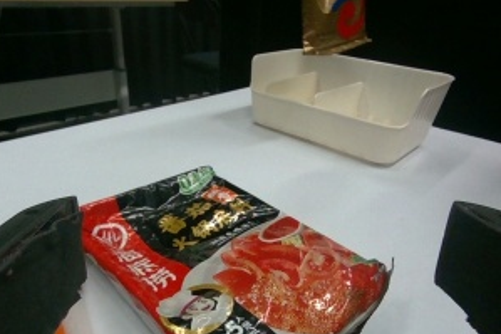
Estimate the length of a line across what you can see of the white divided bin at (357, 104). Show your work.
Actual size ≈ 22.8 cm
Edges: (252, 90), (430, 122)
Size in the image = √((430 - 252)² + (122 - 90)²) = 181 px
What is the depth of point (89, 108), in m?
2.188
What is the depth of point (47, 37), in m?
1.780
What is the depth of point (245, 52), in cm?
148.6
